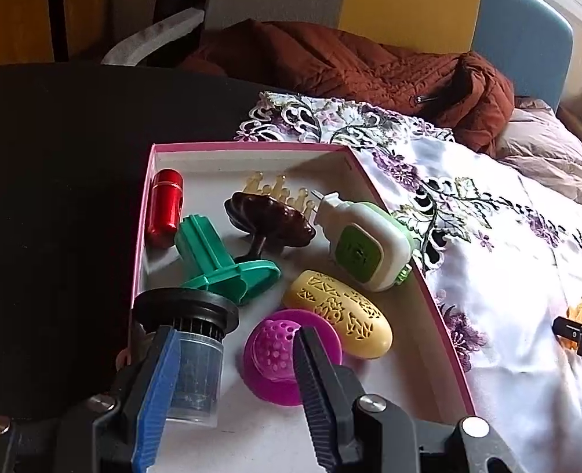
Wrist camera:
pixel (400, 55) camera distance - 77.7cm
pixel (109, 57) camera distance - 56.6cm
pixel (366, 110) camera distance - 45.5cm
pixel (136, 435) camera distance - 6.5cm
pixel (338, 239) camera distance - 25.6cm
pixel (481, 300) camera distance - 28.1cm
